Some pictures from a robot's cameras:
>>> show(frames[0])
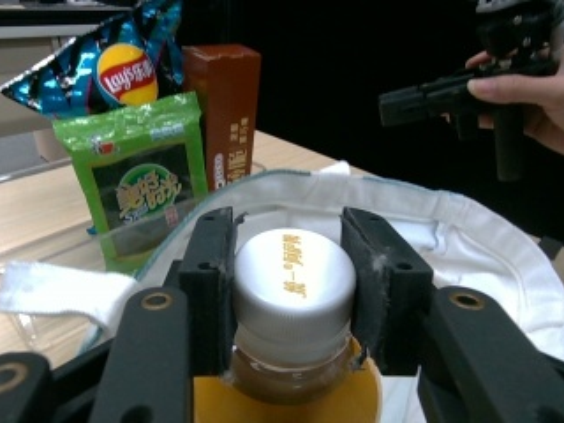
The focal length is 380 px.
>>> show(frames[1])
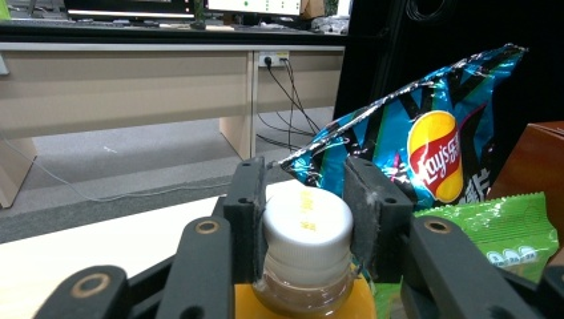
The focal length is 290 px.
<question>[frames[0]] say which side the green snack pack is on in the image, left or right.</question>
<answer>left</answer>
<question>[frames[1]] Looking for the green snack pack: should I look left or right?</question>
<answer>right</answer>
